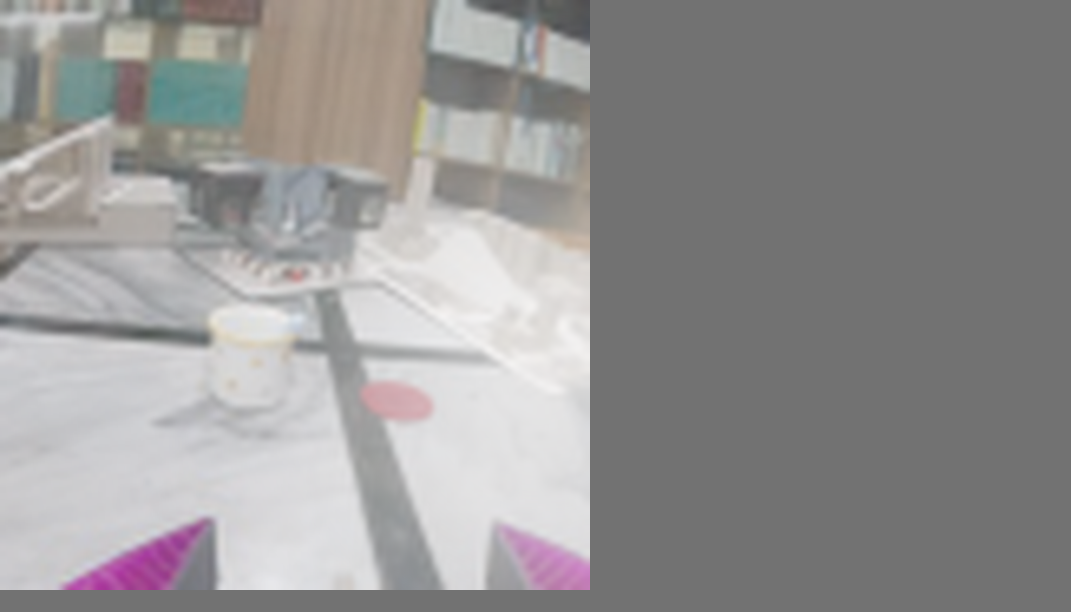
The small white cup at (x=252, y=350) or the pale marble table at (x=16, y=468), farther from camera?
the small white cup
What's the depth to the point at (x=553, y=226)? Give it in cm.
around 296.6 cm
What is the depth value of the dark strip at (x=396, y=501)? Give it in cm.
around 50.1 cm
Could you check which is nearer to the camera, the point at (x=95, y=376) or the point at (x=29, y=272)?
the point at (x=95, y=376)
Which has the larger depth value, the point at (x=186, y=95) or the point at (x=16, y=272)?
the point at (x=186, y=95)
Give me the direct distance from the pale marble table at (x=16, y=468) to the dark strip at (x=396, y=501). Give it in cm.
around 35.9 cm
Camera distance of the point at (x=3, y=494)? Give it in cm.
around 43.9 cm
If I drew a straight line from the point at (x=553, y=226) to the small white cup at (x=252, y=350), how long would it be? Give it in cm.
around 283.5 cm
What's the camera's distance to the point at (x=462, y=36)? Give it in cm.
around 237.1 cm
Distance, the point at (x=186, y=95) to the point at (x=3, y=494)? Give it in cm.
around 224.3 cm
